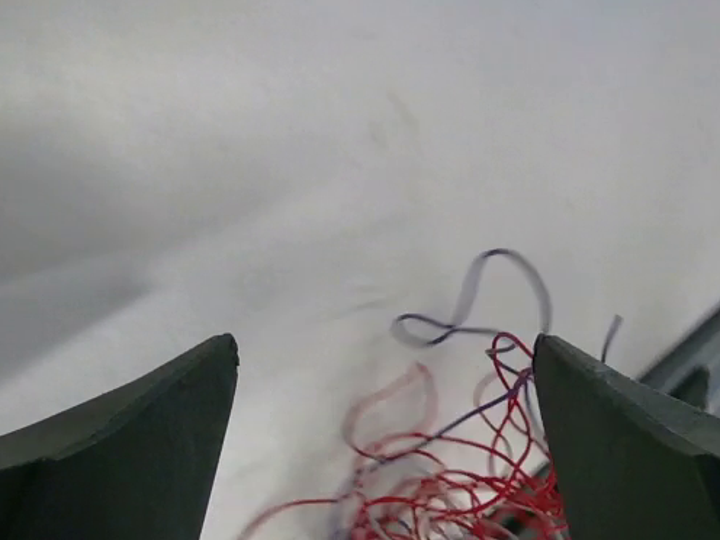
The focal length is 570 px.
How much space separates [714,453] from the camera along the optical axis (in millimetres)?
69

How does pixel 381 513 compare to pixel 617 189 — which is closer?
pixel 381 513

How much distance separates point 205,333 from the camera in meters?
0.183

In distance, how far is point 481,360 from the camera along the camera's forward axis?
28.3 cm

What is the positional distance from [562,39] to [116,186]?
0.678 feet

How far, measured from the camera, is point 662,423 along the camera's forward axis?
0.273 feet

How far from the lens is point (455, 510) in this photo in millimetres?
300

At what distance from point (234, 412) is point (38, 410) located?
0.200 feet

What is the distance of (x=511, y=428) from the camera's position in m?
0.320

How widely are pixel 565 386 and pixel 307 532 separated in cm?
15.8

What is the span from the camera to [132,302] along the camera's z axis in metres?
0.166

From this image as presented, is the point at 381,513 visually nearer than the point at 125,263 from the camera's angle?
No

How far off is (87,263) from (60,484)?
96 mm

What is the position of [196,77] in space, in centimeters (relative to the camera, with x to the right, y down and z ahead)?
(-4.5, -5.3, 16.1)

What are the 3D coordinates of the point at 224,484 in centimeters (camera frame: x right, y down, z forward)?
(-4.8, 7.6, 20.3)

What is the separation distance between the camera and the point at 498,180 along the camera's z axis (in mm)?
256

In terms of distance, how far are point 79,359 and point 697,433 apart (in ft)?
0.495

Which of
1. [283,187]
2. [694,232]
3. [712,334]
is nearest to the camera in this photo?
[283,187]

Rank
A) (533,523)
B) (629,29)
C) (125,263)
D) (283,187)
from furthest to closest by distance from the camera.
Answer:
1. (533,523)
2. (629,29)
3. (283,187)
4. (125,263)

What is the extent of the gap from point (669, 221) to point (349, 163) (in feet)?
0.935

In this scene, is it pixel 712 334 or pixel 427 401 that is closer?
pixel 427 401

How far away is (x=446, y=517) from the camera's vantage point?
0.973 feet

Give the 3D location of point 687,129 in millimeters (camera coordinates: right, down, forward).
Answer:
(217, -93, 365)
